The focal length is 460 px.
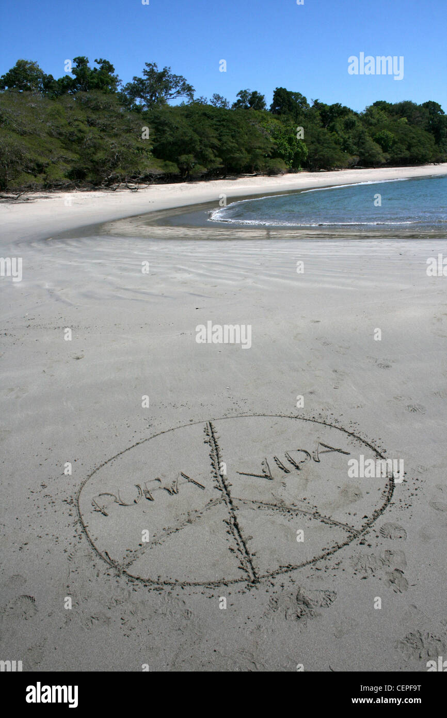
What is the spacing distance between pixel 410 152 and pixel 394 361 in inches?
3046

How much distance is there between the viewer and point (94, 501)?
2.96 meters

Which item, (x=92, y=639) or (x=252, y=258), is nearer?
(x=92, y=639)

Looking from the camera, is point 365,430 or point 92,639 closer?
point 92,639

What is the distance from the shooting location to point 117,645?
6.84 ft

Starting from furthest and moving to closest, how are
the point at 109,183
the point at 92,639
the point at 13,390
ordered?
the point at 109,183
the point at 13,390
the point at 92,639

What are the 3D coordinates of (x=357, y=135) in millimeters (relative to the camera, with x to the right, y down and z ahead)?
(19874, -32995, 67688)

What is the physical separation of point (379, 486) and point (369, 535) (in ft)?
1.48

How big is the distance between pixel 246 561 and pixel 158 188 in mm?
36060

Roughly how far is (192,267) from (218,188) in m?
31.4

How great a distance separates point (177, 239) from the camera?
1309cm

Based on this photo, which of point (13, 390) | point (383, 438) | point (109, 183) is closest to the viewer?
point (383, 438)

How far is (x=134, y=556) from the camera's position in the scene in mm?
2541

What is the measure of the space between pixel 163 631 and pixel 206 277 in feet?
20.6

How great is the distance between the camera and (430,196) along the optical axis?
26.7 metres

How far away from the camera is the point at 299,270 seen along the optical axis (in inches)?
313

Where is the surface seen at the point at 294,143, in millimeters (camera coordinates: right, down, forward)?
(8461, -25628, 54594)

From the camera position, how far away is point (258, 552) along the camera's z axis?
2.53m

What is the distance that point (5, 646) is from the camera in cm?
211

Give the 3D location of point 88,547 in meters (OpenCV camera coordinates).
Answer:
(-0.77, 1.07, 2.61)

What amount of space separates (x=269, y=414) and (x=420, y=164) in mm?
81651

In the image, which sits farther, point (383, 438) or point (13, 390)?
point (13, 390)

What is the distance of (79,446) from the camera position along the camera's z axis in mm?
3525
